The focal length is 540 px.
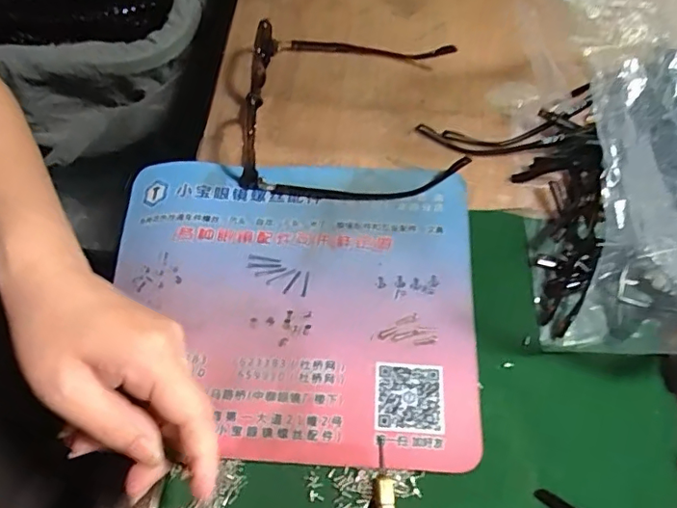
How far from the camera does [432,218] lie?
1.197ft

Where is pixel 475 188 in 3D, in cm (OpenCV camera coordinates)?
(9.8, -4.7, 38.3)

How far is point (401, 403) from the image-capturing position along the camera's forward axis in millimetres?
307

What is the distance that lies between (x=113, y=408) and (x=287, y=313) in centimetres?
12.0

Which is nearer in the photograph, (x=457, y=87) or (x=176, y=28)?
(x=457, y=87)

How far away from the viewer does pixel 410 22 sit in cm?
45.2

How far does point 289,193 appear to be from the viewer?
1.222ft

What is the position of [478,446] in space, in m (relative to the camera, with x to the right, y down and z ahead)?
(0.078, 0.107, 0.298)

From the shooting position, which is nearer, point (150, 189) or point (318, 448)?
point (318, 448)

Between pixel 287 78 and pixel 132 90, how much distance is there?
301 mm

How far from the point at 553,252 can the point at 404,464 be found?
0.543 feet

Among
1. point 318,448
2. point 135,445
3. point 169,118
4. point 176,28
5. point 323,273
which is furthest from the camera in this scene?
point 169,118

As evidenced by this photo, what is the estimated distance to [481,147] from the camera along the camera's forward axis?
15.64 inches

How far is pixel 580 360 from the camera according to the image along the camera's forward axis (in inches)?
12.64

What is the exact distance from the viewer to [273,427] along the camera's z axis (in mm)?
303

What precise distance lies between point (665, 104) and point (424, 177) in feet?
0.50

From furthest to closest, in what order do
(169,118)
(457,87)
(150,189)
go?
(169,118) → (457,87) → (150,189)

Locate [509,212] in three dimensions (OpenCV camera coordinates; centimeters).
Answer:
(12.0, -2.9, 37.4)

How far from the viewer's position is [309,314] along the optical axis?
0.33m

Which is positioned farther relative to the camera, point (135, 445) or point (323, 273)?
point (323, 273)

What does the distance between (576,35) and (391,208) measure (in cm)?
18.4

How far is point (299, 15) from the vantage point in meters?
0.46

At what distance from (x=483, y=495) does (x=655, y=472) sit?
0.319 ft
